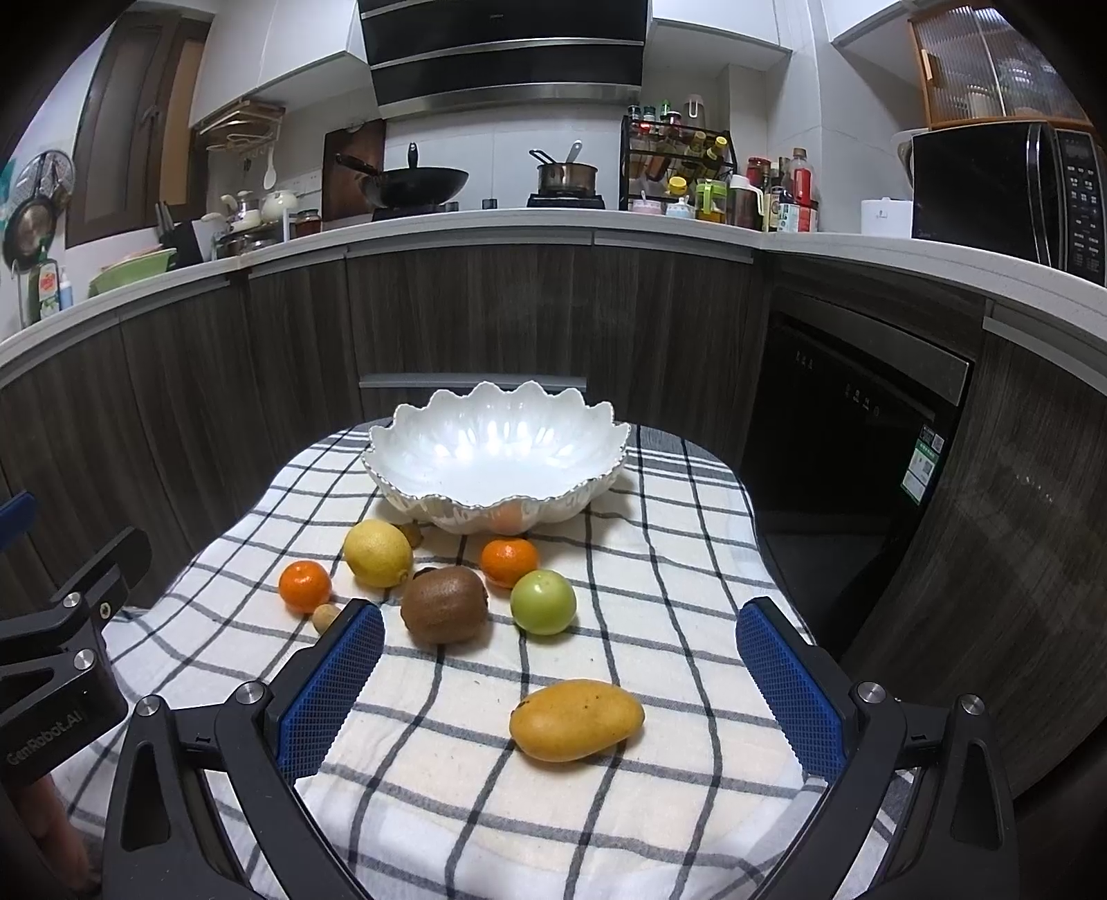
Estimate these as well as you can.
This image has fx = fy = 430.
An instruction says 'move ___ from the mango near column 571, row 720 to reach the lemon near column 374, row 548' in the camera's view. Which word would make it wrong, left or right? Right.
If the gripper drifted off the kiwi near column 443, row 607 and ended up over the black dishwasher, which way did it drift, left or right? Right.
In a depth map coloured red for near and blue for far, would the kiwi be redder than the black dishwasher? Yes.
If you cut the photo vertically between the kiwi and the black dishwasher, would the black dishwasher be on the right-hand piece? Yes.
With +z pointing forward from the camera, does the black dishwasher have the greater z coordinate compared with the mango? Yes.
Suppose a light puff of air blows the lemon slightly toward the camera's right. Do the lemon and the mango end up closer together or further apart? Closer together.
